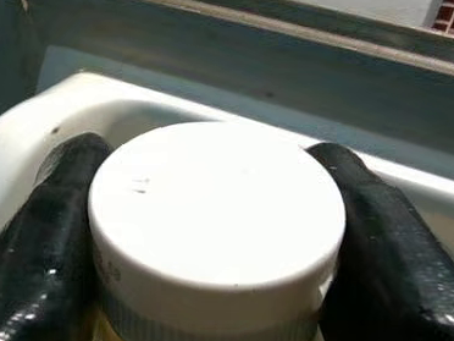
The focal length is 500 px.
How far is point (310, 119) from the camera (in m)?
0.16
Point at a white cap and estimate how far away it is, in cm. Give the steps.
Location: (219, 220)
Edges: (94, 247), (338, 247)
Size in pixels = 338 - 94 = 244 px
True size ≈ 3.3 cm
Distance = focal length × true size / size in pixels = 500 × 3.3 / 244 = 6.8 cm
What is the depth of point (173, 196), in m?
0.07
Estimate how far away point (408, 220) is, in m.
0.07
